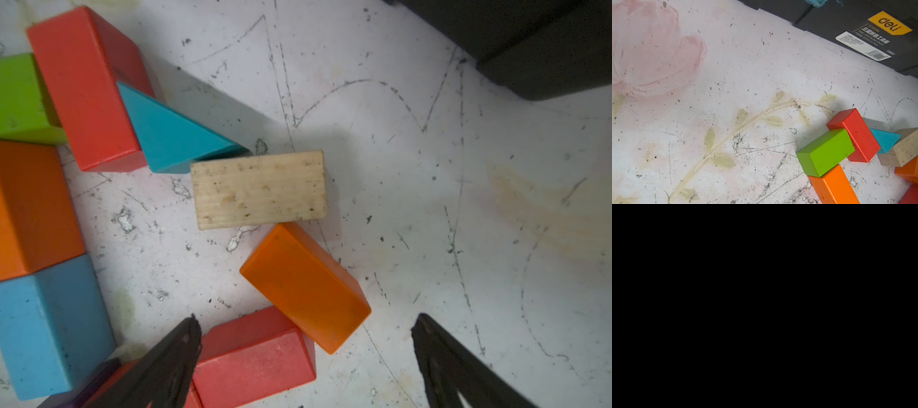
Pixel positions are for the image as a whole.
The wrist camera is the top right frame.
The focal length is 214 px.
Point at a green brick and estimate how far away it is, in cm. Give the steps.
Location: (825, 151)
Opposite edges: (802, 168), (849, 136)
Size in pixels = sqrt((849 - 802)**2 + (168 - 136)**2) = 57 px
Actual size ~ 6.7 cm
Distance from the camera = focal length * actual size / size in pixels = 214 * 6.7 / 57 = 25.2 cm
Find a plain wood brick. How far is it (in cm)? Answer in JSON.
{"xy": [906, 146], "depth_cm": 28.7}
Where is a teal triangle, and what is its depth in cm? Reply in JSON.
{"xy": [884, 139], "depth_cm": 27.7}
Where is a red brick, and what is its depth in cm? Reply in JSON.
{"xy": [854, 135], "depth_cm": 26.3}
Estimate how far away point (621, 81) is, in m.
0.221
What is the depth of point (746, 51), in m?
0.265
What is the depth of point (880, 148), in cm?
27.7
